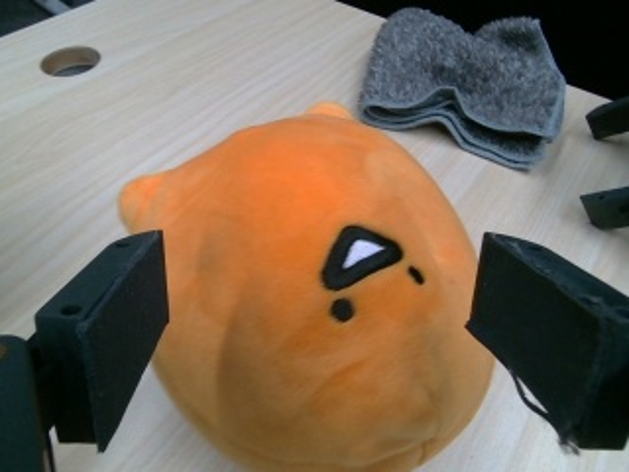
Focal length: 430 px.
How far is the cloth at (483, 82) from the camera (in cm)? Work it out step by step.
Actual size: about 14.0 cm
Edge pixels: (371, 53), (563, 103)
Size in the image = sqrt((563 - 371)^2 + (103 - 53)^2) = 198 px
Depth = focal length * actual size / size in the image = 430 * 14.0 / 198 = 30.4 cm
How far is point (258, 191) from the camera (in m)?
0.134
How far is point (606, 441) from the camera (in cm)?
6.9
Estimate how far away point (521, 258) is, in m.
0.084
